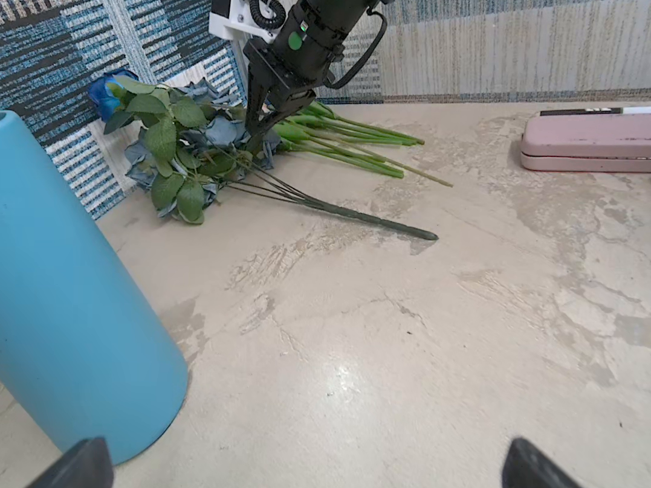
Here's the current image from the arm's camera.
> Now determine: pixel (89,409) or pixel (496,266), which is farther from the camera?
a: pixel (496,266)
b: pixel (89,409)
a
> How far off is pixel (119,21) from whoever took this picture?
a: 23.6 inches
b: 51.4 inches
a
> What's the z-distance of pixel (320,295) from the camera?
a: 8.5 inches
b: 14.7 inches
b
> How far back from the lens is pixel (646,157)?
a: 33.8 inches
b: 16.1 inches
b
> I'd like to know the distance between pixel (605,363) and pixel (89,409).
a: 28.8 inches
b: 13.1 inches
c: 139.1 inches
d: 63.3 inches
b
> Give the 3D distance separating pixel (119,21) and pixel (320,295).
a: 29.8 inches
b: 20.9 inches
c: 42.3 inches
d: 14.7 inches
b
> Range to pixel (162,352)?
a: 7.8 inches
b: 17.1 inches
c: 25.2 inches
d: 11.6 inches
d
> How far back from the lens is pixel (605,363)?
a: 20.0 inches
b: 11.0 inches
b
